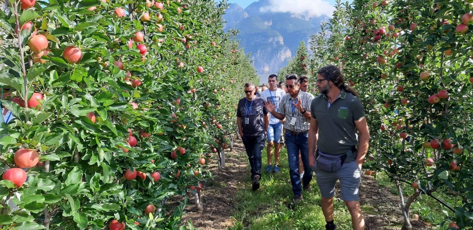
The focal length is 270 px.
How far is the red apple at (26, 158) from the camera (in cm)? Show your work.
Edge pixels: (13, 158), (39, 158)
Physical size ≈ 9.3 cm
Apparent size = 39 - 13 = 26 px
Depth = focal length · physical size / apparent size = 270 · 9.3 / 26 = 96.6 cm
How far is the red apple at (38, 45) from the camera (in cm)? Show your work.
Edge pixels: (28, 43), (48, 43)
Physical size ≈ 8.2 cm
Apparent size = 48 - 28 = 20 px
Depth = focal length · physical size / apparent size = 270 · 8.2 / 20 = 110.7 cm
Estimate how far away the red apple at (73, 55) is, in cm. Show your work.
Edge pixels: (62, 54), (82, 54)
Physical size ≈ 8.8 cm
Apparent size = 82 - 62 = 20 px
Depth = focal length · physical size / apparent size = 270 · 8.8 / 20 = 118.8 cm
